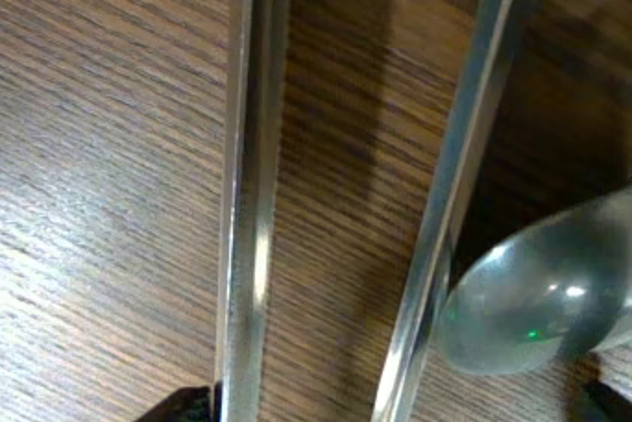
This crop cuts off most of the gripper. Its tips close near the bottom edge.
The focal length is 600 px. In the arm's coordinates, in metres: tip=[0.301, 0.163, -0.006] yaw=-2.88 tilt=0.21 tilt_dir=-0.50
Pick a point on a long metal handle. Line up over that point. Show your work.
Long metal handle: pixel (237, 369)
Spot straight below the gripper: (396, 396)
Gap right in the image ~ -0.027 m
Gap up in the image ~ 0.003 m
Image right, in the arm's axes = (cos(yaw), sin(yaw)) = (cos(-2.88), sin(-2.88)) = (-0.966, -0.259)
Image up, in the arm's axes = (-sin(yaw), cos(yaw)) = (0.259, -0.966)
Move = gap right * image right + gap up * image up = -0.027 * (-0.966, -0.259) + 0.003 * (0.259, -0.966) = (0.027, 0.004) m
Target = tip + move = (0.301, 0.163) + (0.027, 0.004) = (0.328, 0.167) m
Distance to move = sqrt(0.027**2 + 0.004**2) = 0.027 m
Lined up to begin with (within 0.02 m)? 0.027 >= 0.02, so no
